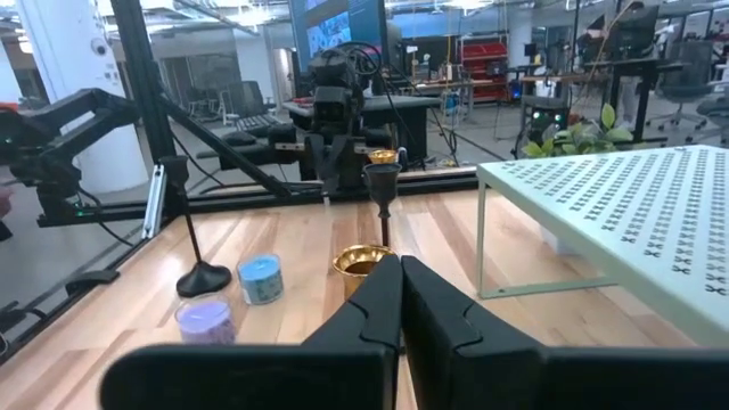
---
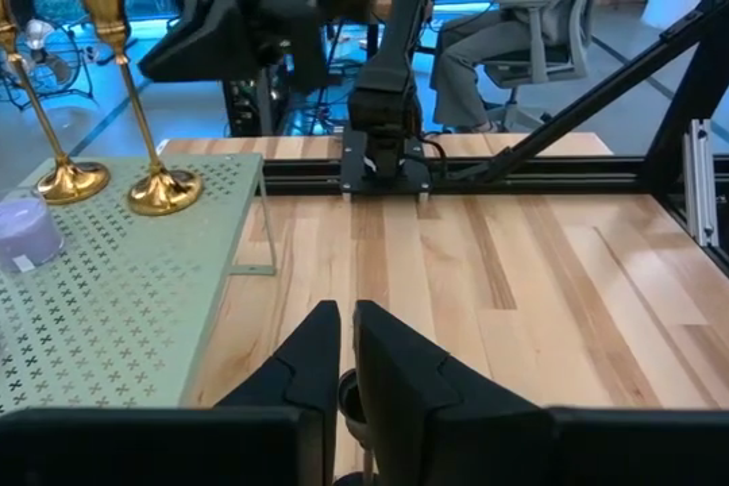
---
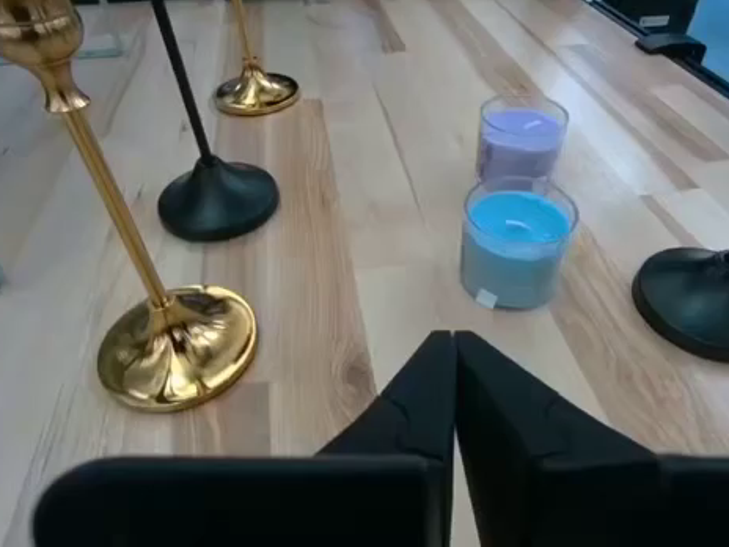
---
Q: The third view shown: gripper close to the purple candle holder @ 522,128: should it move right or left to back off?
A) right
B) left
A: B) left
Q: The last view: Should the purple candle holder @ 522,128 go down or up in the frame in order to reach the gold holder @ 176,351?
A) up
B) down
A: B) down
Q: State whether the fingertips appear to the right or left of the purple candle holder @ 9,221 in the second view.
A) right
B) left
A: A) right
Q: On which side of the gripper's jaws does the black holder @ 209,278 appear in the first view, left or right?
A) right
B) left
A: B) left
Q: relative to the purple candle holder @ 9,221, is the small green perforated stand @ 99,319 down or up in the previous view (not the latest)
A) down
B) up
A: A) down
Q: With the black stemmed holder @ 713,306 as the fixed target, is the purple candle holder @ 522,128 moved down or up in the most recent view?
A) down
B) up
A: A) down
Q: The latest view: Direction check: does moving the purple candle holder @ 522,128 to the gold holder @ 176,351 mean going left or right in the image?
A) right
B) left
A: B) left
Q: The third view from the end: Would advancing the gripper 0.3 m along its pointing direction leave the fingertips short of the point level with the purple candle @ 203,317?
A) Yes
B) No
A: B) No
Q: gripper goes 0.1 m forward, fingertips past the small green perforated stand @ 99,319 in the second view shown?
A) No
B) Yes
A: A) No
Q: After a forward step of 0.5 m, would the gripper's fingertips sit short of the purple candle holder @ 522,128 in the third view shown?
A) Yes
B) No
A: B) No
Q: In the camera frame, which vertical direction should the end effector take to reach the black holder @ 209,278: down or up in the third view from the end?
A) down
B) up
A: A) down
